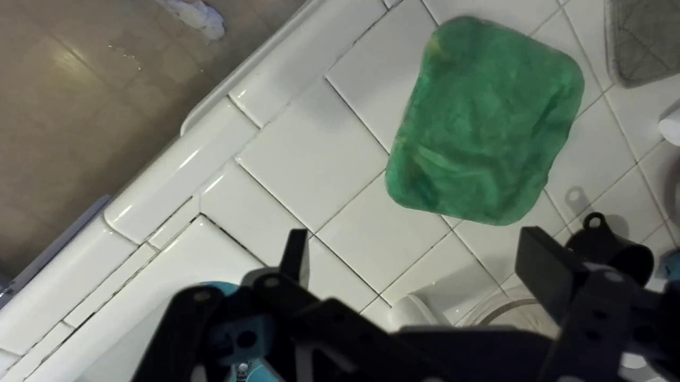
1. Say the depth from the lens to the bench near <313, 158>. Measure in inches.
About 14.8 in.
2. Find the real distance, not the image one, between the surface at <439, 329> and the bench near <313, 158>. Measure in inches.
About 11.5 in.
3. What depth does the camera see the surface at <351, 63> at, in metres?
Close to 0.355 m.
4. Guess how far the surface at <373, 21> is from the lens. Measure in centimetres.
The camera is 34.8 cm from the surface at <373, 21>.
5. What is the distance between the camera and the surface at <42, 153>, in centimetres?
Maybe 120.2 cm.
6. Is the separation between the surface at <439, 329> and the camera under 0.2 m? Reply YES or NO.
YES.
